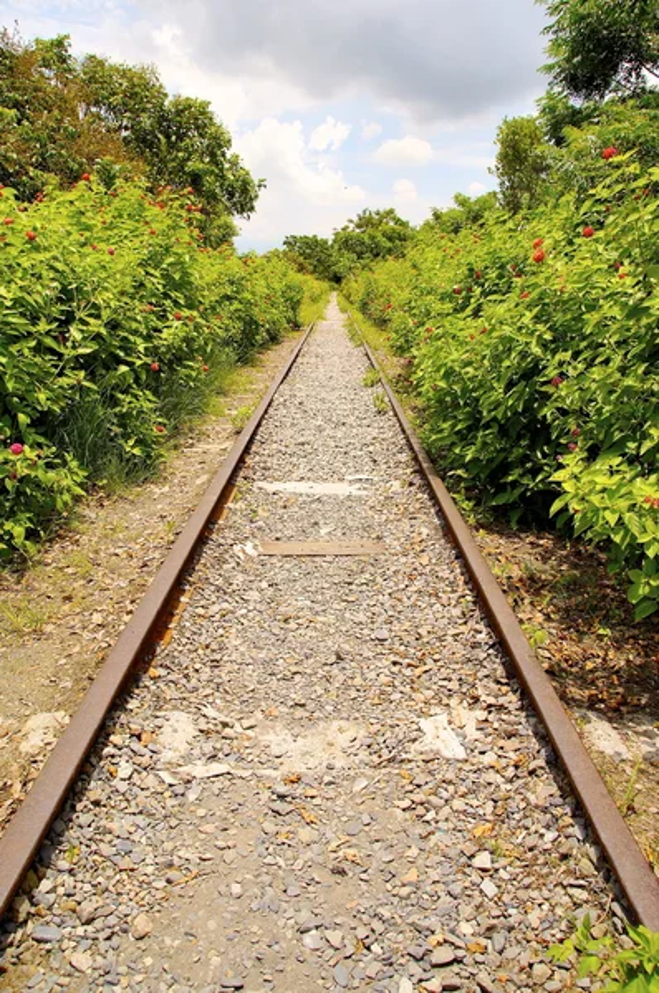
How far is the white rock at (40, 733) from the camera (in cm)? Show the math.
Endpoints: (57, 711), (29, 756)
True span ≈ 22.3 cm
Apparent span = √((57 − 29)² + (756 − 711)²) = 53 px
Focal length ≈ 650 px
Depth = focal length × true span ÷ apparent span = 650 × 22.3 ÷ 53 = 273.5 cm
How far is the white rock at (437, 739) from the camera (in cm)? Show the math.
Endpoints: (415, 748), (465, 748)
True span ≈ 21.5 cm
Apparent span = 465 − 415 = 50 px
Depth = focal length × true span ÷ apparent span = 650 × 21.5 ÷ 50 = 279.5 cm
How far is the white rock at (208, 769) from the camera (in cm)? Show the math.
Endpoints: (179, 774), (231, 768)
True span ≈ 21.4 cm
Apparent span = √((231 − 179)² + (774 − 768)²) = 52 px
Depth = focal length × true span ÷ apparent span = 650 × 21.4 ÷ 52 = 267.5 cm
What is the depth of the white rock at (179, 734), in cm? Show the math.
Endpoints: (176, 711), (176, 762)
True span ≈ 22.3 cm
Apparent span = 762 − 711 = 51 px
Depth = focal length × true span ÷ apparent span = 650 × 22.3 ÷ 51 = 284.2 cm
